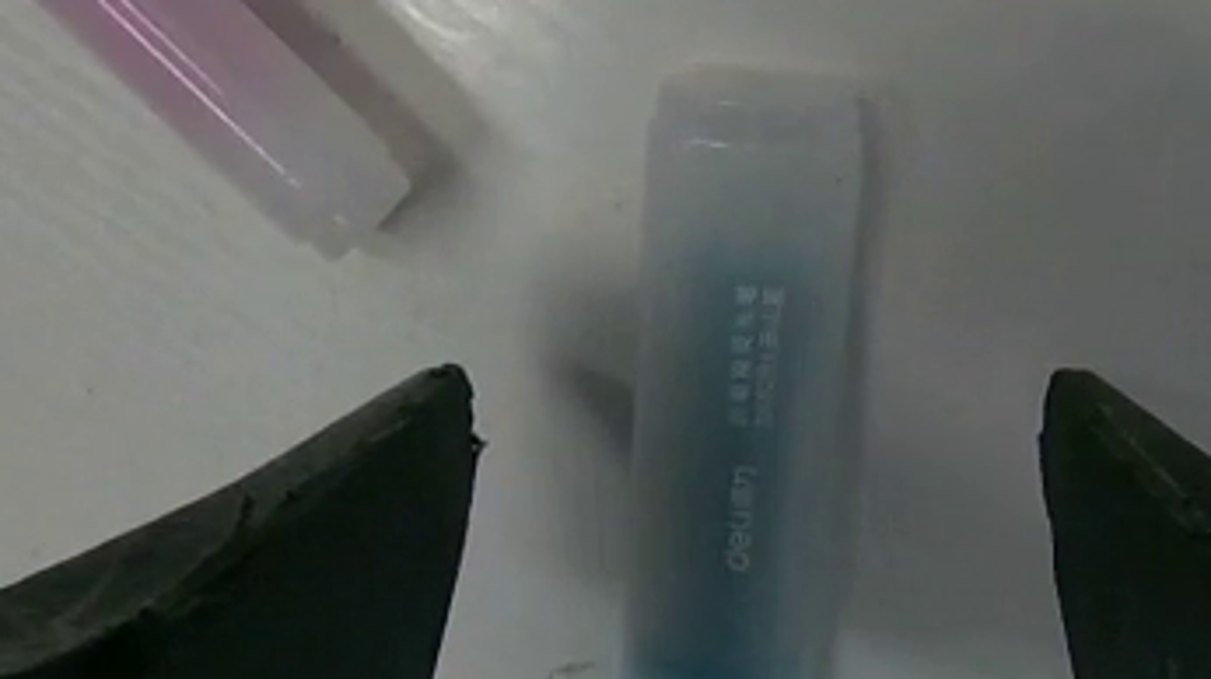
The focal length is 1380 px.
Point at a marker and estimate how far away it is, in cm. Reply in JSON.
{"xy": [754, 155], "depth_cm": 15.6}
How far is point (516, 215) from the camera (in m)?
0.163
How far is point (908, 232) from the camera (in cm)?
16.1
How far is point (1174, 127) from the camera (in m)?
0.156
